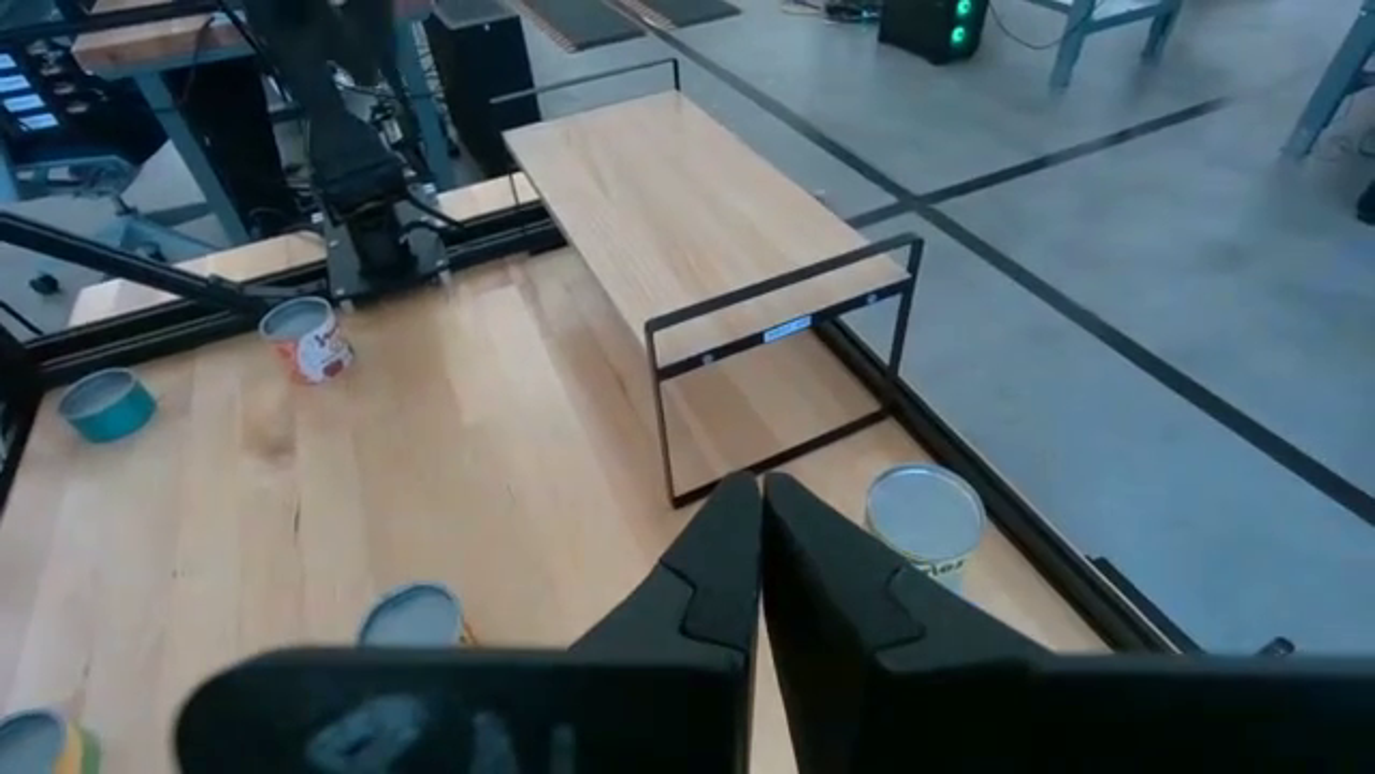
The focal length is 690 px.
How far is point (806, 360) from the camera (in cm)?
64.4
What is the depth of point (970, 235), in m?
2.289
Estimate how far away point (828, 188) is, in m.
2.589
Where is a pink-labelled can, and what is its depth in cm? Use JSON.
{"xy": [297, 325], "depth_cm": 64.4}
